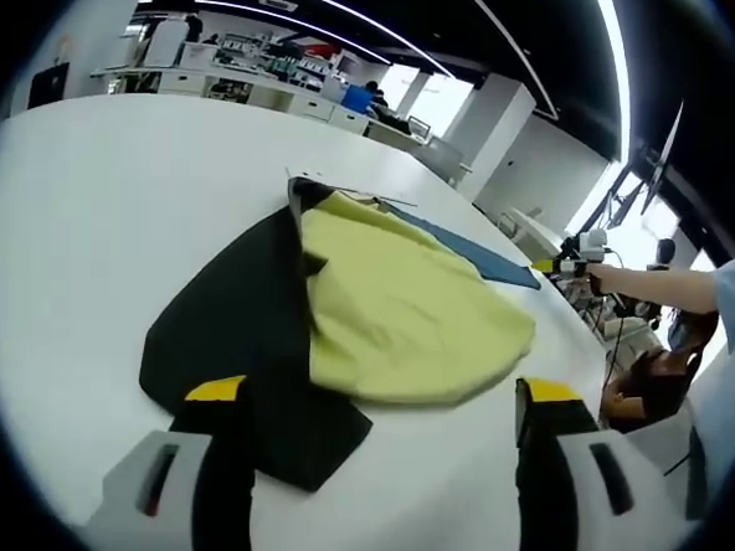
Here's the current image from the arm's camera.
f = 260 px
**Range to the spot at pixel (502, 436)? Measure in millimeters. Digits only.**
186

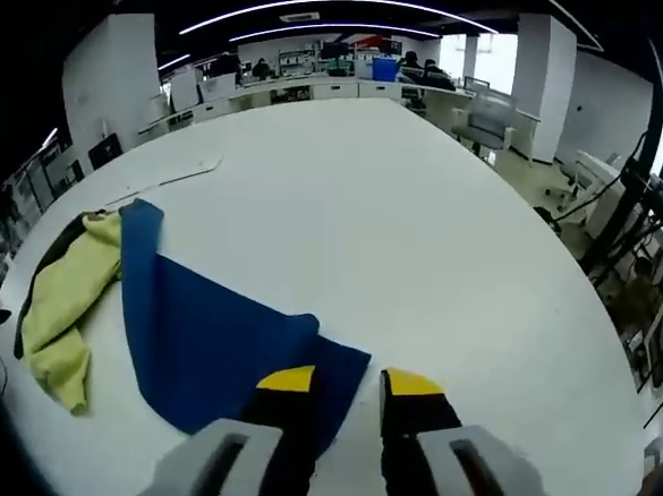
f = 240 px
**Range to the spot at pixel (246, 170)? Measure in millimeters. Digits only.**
320

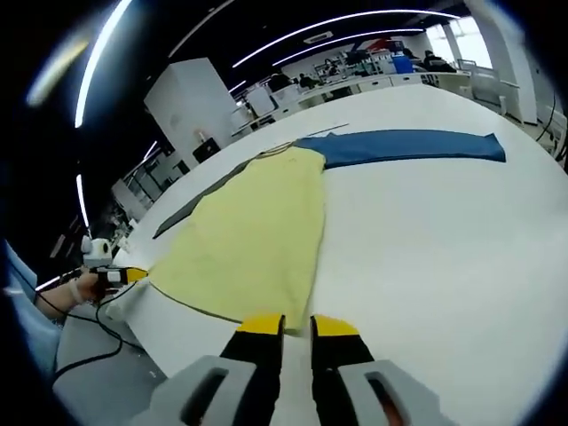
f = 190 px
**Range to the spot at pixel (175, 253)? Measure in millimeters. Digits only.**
307

